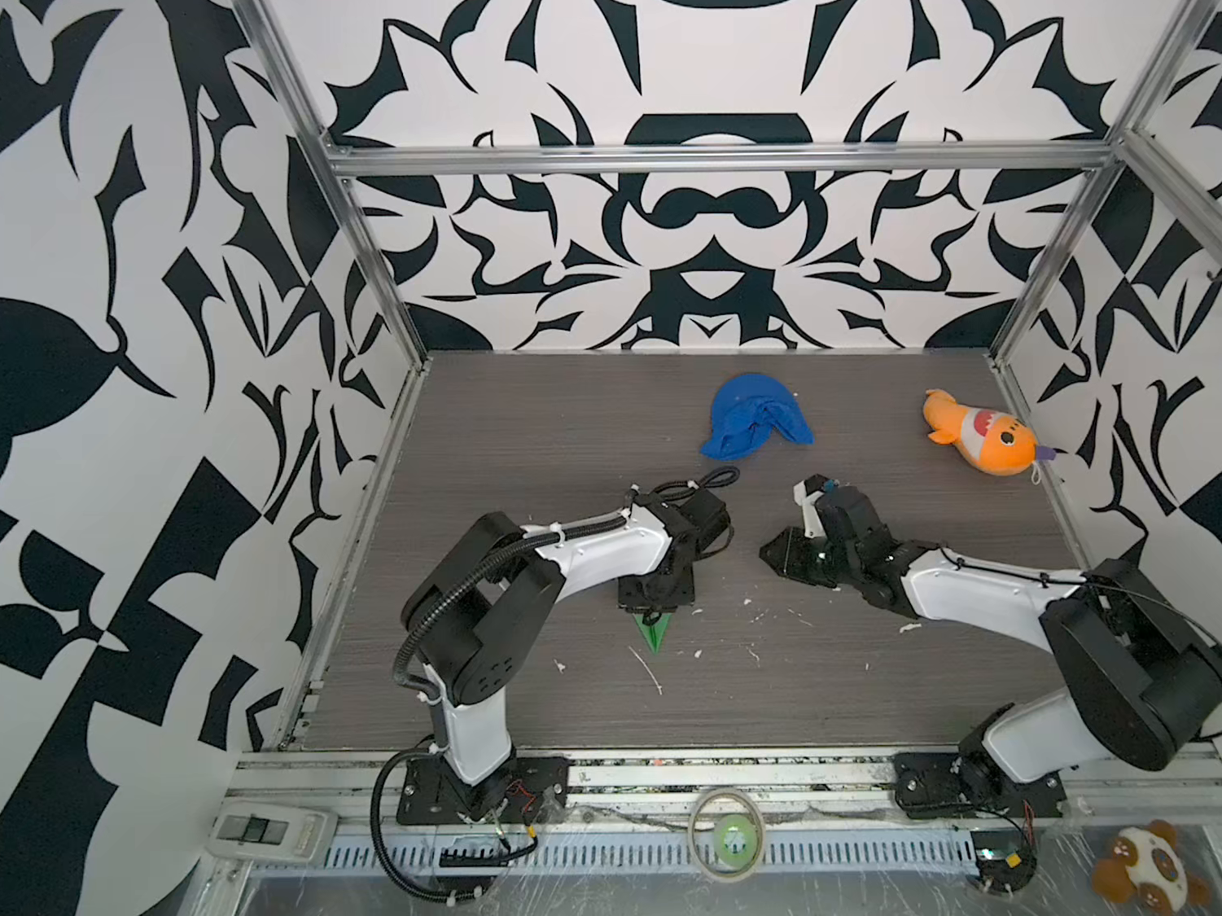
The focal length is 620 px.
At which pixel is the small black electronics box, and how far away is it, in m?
(1005, 858), 0.718 m
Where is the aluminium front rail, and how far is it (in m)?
(273, 792), 0.764 m
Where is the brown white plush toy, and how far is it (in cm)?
(1145, 866), 68.1 cm
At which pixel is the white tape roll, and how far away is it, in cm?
(691, 846), 70.3 cm
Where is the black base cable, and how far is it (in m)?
(378, 781), 0.700 m
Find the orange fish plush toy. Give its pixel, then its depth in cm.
(997, 442), 100.1 cm
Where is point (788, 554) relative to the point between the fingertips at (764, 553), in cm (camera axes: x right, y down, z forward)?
1.7, -2.1, -10.5
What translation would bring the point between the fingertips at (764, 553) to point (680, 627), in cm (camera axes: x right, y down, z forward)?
-12.5, 10.1, -2.6
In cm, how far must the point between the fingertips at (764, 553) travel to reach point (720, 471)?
17.9
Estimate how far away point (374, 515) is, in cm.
103.9
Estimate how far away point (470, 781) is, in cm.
62.3
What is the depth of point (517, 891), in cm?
69.1
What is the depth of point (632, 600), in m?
0.812
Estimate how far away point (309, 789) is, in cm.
76.5
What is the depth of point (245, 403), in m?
0.803
